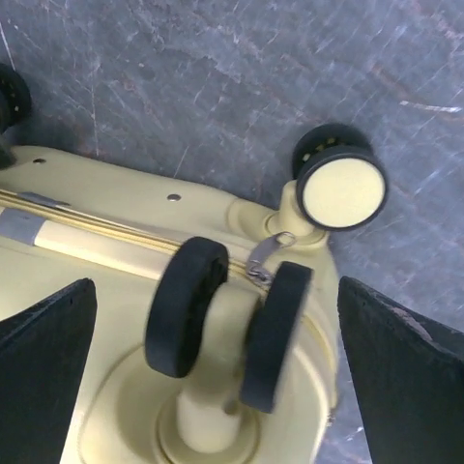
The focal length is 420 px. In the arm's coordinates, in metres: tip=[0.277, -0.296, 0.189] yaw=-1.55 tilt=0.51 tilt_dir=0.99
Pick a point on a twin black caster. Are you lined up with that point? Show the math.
Twin black caster: pixel (195, 275)
Spot straight below the gripper: (215, 285)
Offset right in the picture ≈ -0.006 m
Offset up in the picture ≈ 0.006 m
Picture right, in the arm's axes = (cos(yaw), sin(yaw)) = (cos(-1.55), sin(-1.55)) = (0.021, -1.000)
Picture up, in the arm's axes = (-sin(yaw), cos(yaw)) = (1.000, 0.021)
Move = offset right × picture right + offset up × picture up = -0.006 × (0.021, -1.000) + 0.006 × (1.000, 0.021) = (0.006, 0.006) m
Goal = tip + move = (0.277, -0.296) + (0.006, 0.006) = (0.283, -0.290) m
Length of the move = √(0.006² + 0.006²) = 0.008 m
Lined up (within 0.02 m)? 0.008 < 0.02, so yes
